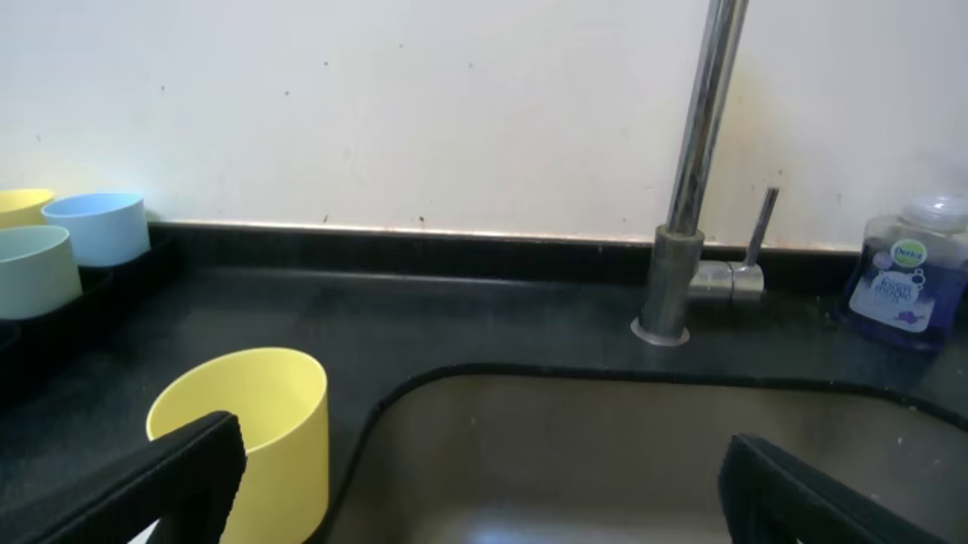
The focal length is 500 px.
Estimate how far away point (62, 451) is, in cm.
30.9
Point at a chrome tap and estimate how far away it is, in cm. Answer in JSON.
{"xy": [696, 166], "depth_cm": 36.9}
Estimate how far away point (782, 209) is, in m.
0.478
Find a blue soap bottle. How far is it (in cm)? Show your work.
Pixel: (905, 284)
Endpoints: (887, 342), (937, 195)
Apparent size = √((937 - 887)² + (342 - 195)²) = 155 px
Physical size ≈ 12.7 cm
Distance = focal length × physical size / apparent size = 500 × 12.7 / 155 = 41.0 cm
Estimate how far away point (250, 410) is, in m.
0.268
